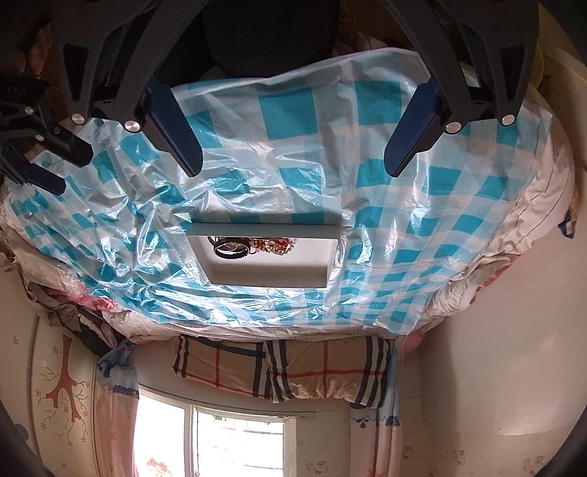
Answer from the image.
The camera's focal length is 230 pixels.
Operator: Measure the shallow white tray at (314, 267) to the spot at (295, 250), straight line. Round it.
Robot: 8 cm
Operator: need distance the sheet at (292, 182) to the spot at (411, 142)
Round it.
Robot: 25 cm
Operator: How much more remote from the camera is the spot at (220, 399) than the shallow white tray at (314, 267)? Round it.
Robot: 49 cm
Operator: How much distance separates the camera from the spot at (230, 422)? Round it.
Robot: 109 cm
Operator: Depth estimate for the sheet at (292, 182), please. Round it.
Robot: 33 cm
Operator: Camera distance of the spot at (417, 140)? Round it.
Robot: 8 cm
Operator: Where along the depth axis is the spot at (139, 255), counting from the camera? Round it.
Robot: 46 cm
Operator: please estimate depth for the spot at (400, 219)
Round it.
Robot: 39 cm
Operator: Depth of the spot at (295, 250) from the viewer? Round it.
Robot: 49 cm
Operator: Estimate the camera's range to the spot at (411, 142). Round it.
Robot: 8 cm
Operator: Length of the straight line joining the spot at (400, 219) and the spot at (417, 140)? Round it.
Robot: 34 cm
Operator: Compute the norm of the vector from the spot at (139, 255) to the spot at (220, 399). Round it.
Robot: 107 cm
